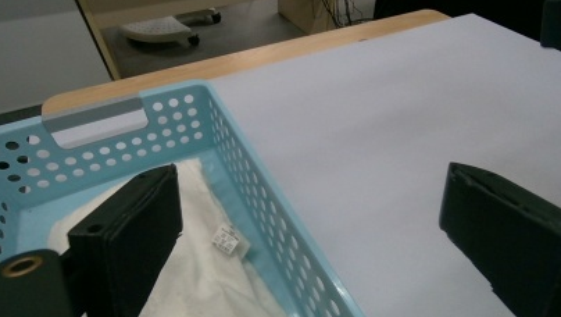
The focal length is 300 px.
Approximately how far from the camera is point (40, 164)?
0.877 ft

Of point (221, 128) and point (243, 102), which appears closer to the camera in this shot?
point (221, 128)

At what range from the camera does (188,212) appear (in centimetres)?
24.9

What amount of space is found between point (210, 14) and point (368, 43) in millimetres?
1704

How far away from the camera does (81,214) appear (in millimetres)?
220

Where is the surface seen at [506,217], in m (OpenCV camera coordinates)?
(0.052, 0.014, 0.069)

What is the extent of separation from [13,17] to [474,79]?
1392mm

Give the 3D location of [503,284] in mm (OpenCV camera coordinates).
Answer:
(54, 30, 73)

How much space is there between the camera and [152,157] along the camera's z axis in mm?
317

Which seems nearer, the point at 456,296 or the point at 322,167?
the point at 456,296

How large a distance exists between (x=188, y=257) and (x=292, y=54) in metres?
0.417

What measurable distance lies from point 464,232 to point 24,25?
145.4 centimetres

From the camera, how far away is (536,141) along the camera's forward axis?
364 mm

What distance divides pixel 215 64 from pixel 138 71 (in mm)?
1259

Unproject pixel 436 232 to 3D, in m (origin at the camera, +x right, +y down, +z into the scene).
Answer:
(0.143, 0.068, 0.276)

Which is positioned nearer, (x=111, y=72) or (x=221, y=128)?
(x=221, y=128)

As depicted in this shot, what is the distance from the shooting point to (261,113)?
15.47 inches

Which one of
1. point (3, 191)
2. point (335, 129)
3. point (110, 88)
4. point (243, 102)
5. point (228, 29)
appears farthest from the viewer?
point (228, 29)

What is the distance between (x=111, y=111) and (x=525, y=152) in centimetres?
44.7

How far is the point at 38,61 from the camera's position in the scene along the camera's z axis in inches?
45.11

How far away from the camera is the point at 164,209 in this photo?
0.082 m

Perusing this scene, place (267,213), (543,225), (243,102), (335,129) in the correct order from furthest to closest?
1. (243,102)
2. (335,129)
3. (267,213)
4. (543,225)

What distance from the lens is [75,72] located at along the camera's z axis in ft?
4.066
